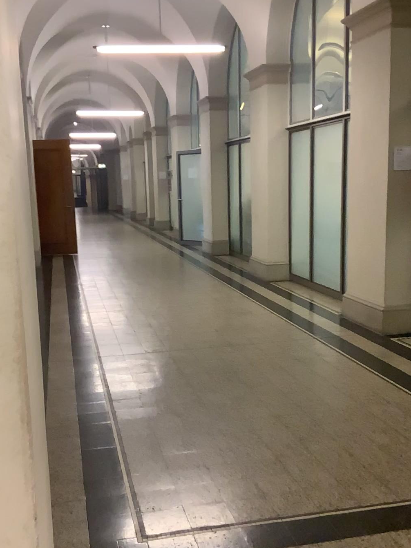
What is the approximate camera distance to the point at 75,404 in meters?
4.36

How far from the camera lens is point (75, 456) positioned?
3565 mm

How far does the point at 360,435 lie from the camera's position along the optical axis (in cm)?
379

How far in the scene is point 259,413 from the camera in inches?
164

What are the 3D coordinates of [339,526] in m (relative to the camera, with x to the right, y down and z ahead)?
(0.58, 1.09, 2.80)

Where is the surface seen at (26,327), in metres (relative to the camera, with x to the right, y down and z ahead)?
(-0.32, 0.10, 1.15)

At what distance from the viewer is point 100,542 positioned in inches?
106

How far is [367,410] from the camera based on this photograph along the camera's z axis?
417 centimetres

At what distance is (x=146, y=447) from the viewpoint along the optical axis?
366cm

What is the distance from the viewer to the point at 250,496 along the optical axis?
308cm

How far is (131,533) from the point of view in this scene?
2.76 m
